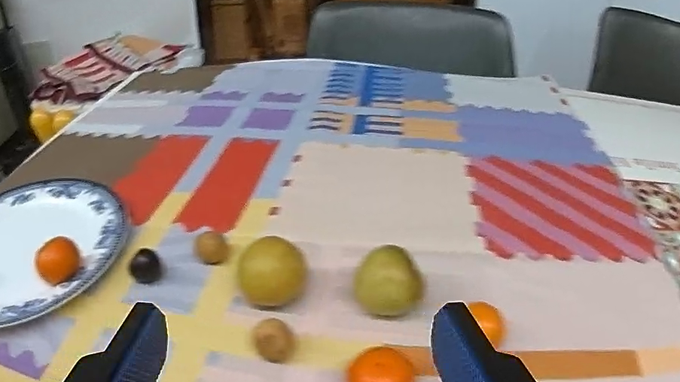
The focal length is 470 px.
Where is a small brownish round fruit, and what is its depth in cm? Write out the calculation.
Position in the image: (273, 339)
Edge pixels: (257, 323), (290, 356)
Apparent span = sqrt((290 - 257)^2 + (356 - 323)^2) = 47 px
Physical span ≈ 3.0 cm
Depth = focal length * physical span / apparent span = 470 * 3.0 / 47 = 30.0 cm
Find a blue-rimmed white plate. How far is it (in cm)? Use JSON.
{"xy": [1, 234], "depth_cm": 40.3}
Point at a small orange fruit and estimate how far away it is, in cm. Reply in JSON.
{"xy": [490, 311], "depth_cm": 28.0}
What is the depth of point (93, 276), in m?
0.339
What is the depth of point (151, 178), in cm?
49.2
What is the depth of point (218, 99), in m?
0.668
